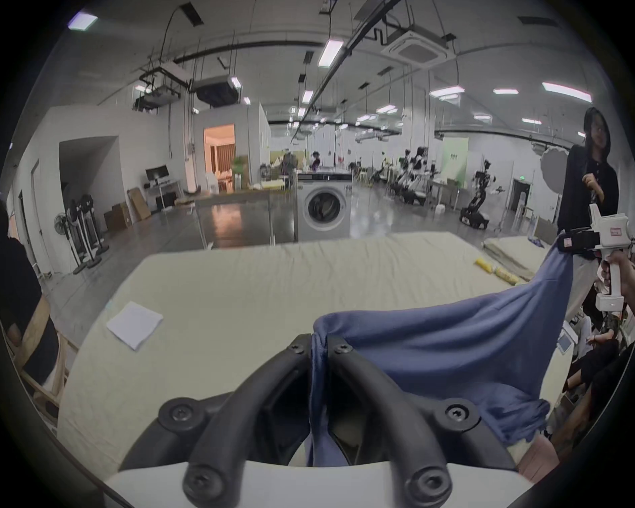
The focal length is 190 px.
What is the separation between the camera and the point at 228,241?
2335mm

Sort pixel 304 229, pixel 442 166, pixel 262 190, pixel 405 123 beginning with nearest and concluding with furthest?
pixel 262 190 < pixel 304 229 < pixel 442 166 < pixel 405 123

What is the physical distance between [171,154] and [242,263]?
6.344 meters

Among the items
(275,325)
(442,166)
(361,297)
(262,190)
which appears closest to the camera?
(275,325)

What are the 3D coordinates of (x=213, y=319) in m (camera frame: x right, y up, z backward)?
(-0.307, -0.191, -0.484)

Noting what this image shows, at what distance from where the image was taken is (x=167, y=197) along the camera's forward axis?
4.232m

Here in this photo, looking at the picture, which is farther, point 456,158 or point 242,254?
point 456,158

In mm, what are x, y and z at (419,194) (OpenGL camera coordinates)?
(2690, 1555, -4378)

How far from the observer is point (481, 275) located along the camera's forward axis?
0.692 meters

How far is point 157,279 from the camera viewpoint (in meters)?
0.611

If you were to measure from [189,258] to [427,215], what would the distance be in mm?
4359

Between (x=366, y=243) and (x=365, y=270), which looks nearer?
(x=365, y=270)

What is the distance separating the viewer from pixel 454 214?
408.0cm

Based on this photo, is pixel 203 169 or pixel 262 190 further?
pixel 203 169

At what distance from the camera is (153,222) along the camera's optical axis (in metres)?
3.274

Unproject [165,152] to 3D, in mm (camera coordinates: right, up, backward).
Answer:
(-4773, 3184, -4125)

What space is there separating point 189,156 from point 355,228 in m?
5.760

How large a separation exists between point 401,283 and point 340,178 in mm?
1482

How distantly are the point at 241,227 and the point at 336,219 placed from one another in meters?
1.606

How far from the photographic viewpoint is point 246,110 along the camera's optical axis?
4.805 m

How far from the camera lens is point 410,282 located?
2.174 ft

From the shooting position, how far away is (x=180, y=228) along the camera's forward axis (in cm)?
288.7

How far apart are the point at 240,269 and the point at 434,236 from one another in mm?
1141
